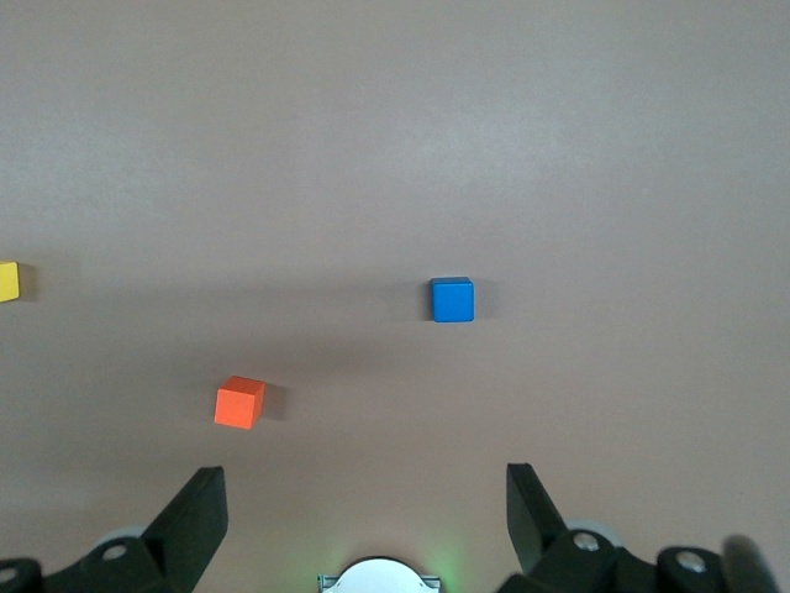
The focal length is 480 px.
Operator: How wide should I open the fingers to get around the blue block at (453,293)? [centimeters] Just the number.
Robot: 4.9
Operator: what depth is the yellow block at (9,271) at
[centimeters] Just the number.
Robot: 63.5
